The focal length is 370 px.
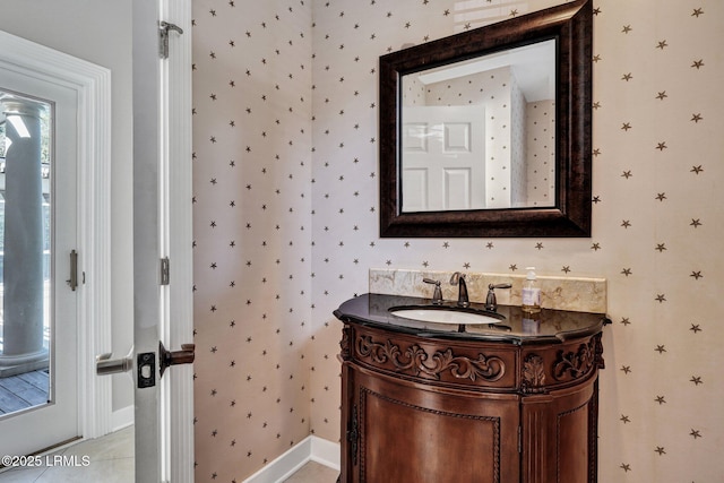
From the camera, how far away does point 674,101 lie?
1231 millimetres

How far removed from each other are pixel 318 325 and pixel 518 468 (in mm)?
1215

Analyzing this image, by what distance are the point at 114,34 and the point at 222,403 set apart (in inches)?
56.2

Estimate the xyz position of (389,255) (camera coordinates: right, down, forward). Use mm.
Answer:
(136, 67, 1793)

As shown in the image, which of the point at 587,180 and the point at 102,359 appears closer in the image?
the point at 102,359

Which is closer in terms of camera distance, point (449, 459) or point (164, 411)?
point (449, 459)

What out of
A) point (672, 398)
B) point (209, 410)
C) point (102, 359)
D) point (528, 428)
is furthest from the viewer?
point (209, 410)

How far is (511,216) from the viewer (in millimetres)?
1484

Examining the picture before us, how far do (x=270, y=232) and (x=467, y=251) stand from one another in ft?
3.03

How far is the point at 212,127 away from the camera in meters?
1.50

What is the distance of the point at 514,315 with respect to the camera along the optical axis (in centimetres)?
130

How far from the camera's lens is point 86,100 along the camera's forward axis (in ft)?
3.93

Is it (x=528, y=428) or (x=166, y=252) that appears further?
(x=166, y=252)

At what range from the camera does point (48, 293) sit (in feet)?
4.15

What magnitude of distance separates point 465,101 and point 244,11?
1.06m

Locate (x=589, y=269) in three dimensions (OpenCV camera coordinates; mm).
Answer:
(849, 105, 1362)

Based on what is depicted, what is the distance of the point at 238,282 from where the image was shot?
1618mm

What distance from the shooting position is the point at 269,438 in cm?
178

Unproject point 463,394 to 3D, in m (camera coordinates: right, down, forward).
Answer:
(0.29, 0.44, 1.06)

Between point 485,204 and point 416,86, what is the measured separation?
2.13ft

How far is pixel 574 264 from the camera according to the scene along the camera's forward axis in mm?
1387

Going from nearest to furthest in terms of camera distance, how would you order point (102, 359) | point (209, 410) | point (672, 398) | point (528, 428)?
point (102, 359) → point (528, 428) → point (672, 398) → point (209, 410)

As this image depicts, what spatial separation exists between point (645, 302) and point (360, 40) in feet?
5.57
